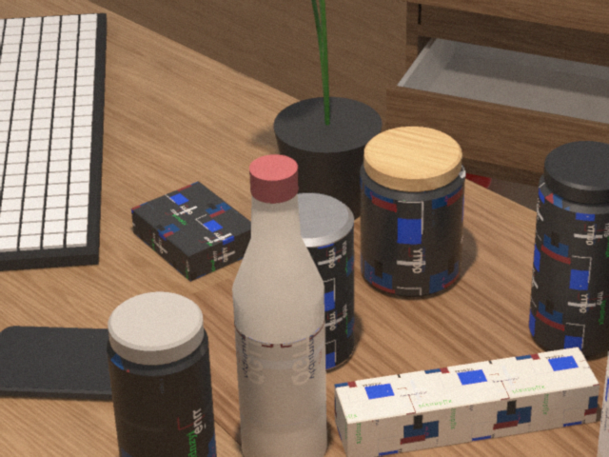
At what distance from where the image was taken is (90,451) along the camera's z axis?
1.114 m

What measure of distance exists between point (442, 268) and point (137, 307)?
31.2 centimetres

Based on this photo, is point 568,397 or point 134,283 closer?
point 568,397

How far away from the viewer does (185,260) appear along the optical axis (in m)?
1.269

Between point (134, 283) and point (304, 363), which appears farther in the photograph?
point (134, 283)

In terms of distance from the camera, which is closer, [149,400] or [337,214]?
[149,400]

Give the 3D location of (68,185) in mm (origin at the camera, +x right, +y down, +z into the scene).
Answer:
(-205, -38, 1374)

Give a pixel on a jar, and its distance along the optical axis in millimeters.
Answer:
(161,378), 988 millimeters

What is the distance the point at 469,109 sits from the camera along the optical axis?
213.4 centimetres

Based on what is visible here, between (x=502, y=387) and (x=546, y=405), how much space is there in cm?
3.3

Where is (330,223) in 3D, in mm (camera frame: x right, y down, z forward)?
(19, -4, 1123)

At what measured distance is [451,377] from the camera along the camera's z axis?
1.114 meters

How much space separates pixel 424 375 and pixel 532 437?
8.7cm

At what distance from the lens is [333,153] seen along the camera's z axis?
1282 millimetres

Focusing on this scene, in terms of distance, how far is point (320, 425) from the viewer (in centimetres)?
108.3

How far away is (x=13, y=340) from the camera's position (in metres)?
1.204

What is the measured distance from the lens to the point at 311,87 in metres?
2.834

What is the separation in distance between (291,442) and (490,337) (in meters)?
0.211
